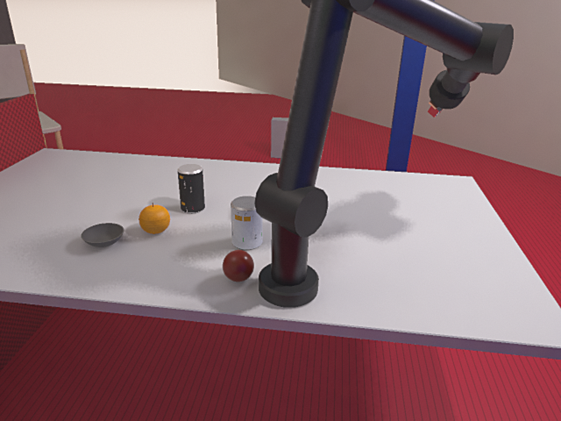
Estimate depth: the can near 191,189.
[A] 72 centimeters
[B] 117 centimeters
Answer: [B] 117 centimeters
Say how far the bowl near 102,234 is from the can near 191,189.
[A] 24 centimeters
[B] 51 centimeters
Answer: [A] 24 centimeters
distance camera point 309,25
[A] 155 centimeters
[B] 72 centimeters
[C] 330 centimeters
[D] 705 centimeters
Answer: [B] 72 centimeters
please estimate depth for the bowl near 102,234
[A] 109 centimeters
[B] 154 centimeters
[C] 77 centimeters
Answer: [A] 109 centimeters
